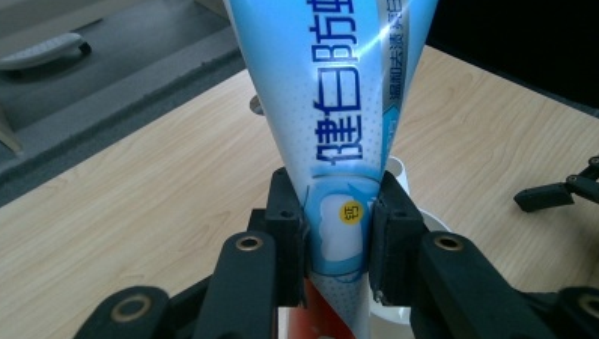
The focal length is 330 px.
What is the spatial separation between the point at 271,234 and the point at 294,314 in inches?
1.41

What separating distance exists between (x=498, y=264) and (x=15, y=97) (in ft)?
6.707

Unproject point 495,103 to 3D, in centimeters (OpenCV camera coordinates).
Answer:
(24.4, -8.2, 40.6)

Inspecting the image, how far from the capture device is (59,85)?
1579 mm

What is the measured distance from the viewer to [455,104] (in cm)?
41.0

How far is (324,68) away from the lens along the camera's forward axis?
0.252 ft

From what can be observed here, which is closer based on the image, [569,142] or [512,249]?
[512,249]

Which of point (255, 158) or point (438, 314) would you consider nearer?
point (438, 314)

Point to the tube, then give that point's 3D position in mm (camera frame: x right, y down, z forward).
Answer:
[339, 136], at (10, -8, 80)

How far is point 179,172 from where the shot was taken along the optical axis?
1.228ft

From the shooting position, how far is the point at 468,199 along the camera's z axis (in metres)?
0.325

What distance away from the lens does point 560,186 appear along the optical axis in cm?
28.6

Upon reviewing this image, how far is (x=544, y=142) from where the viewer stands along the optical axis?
0.363m

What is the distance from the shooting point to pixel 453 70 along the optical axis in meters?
0.453

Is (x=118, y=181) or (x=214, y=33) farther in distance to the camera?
(x=214, y=33)

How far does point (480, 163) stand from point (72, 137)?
1530 mm

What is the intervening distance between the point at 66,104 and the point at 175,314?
1801mm

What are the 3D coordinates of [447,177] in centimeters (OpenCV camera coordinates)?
(15.6, 0.8, 34.4)
